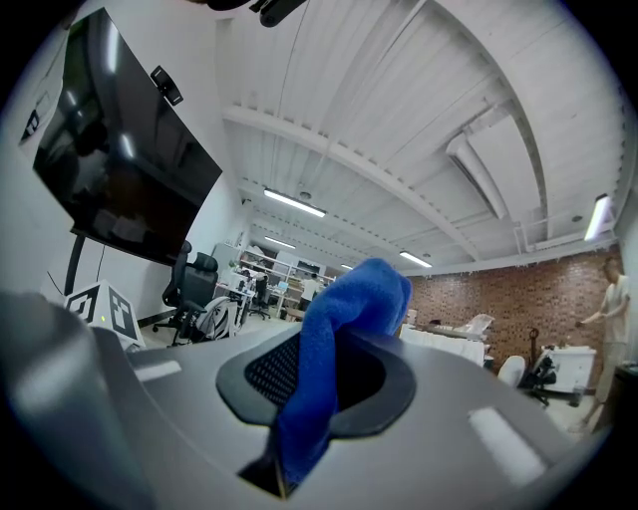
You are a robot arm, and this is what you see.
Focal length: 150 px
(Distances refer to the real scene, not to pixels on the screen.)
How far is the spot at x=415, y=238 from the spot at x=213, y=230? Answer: 4.43 m
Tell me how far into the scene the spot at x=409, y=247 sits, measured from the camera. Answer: Close to 3.83 m.
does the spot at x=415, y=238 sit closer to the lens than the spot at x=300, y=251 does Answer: yes
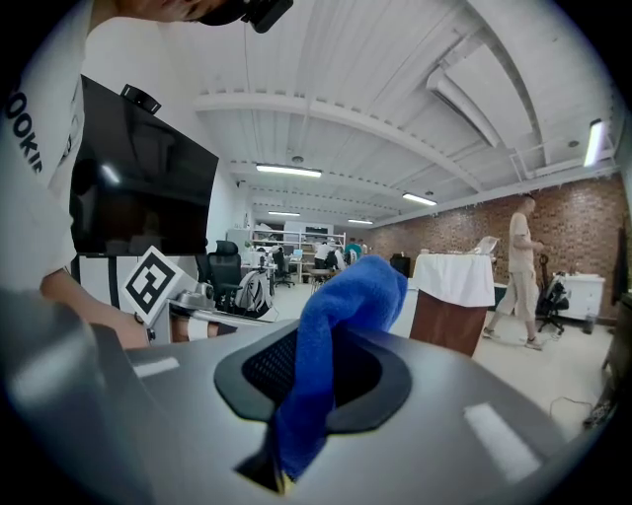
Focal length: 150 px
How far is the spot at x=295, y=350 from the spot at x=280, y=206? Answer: 4.82 m
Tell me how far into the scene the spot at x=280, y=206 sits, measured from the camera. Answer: Close to 4.56 m.
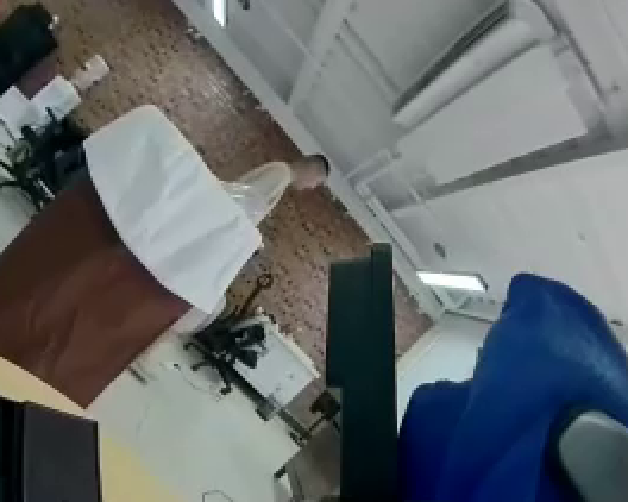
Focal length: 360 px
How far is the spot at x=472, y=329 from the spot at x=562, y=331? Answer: 4.46 m
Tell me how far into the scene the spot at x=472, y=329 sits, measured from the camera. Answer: Close to 4.06 m.
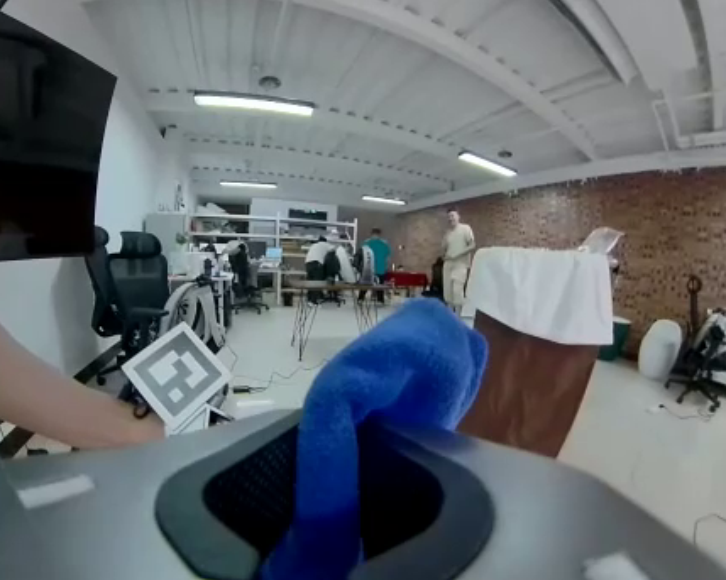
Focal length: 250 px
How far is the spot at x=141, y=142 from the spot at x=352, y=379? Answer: 3.74 m
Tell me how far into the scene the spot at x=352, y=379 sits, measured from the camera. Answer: Close to 0.08 m.
